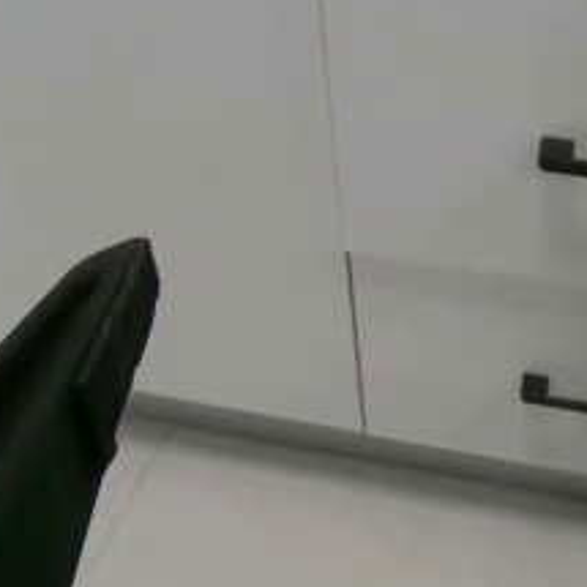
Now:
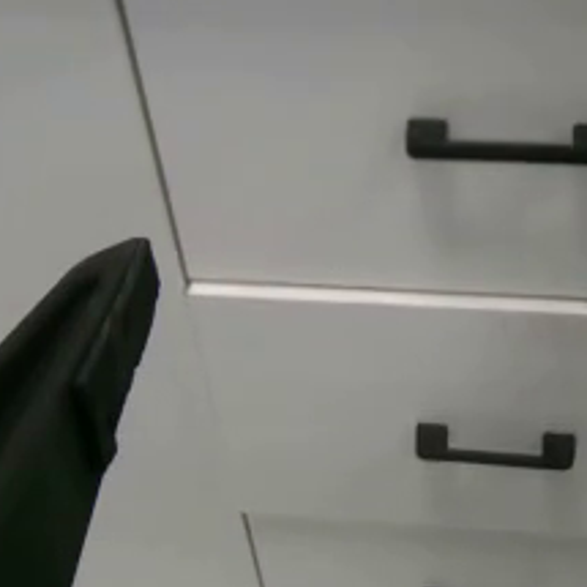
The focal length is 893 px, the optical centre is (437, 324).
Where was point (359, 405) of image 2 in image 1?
[480, 112]
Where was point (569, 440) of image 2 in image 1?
out of view
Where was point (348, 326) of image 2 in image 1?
[479, 2]
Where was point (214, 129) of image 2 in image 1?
out of view
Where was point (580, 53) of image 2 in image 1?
out of view
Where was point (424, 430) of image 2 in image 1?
[547, 143]
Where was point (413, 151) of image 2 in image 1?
out of view
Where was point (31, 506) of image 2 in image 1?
on the gripper
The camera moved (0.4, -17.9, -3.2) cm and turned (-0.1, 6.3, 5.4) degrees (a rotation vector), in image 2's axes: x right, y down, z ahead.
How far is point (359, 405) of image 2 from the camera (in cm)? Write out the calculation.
Match in image 1: (480, 112)
Lens distortion: small
Corrected for the turn = (480, 112) rotated by (0.1, -6.3, -5.4) degrees = (362, 111)
Parallax in y = 111 - 405 = -294 px
Pixels from centre = 111 - 324 = -213 px
Depth = (focal length × move down - pixels from centre × move ahead) / parallax = (893 × (-17.9) - (-213) × (-3.2)) / (-294) = (-15984.7 - 681.6) / (-294) = -16666.3 / (-294) = 56.7 cm
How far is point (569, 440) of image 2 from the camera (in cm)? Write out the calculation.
Match in image 1: out of view, so can't triangulate
Depth ≈ 56.4 cm
